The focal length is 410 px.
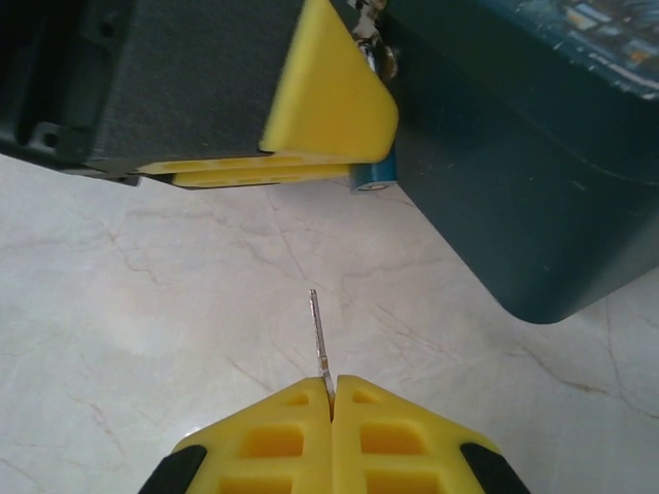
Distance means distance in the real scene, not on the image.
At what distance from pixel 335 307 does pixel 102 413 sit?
12.5cm

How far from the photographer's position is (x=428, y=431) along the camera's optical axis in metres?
0.067

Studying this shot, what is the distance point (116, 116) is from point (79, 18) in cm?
2.7

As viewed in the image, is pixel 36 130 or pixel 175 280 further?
pixel 175 280

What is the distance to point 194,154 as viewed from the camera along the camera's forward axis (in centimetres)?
8.3

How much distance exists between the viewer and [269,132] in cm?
8.5

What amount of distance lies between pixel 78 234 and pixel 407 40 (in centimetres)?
23.7

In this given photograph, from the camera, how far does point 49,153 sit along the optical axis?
3.26 inches

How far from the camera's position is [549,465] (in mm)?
125

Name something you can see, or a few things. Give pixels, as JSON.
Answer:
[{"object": "key", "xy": [318, 334]}]

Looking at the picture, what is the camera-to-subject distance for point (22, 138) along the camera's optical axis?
8.2 centimetres

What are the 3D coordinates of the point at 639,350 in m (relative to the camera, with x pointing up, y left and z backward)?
(-0.033, -0.102, -0.130)

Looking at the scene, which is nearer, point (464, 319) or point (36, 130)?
point (36, 130)

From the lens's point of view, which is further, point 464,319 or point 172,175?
point 464,319

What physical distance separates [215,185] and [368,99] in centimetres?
5.9

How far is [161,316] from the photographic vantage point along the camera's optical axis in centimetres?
20.5

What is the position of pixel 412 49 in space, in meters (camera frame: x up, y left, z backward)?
(0.054, -0.024, -0.109)

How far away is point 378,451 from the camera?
7.4 centimetres
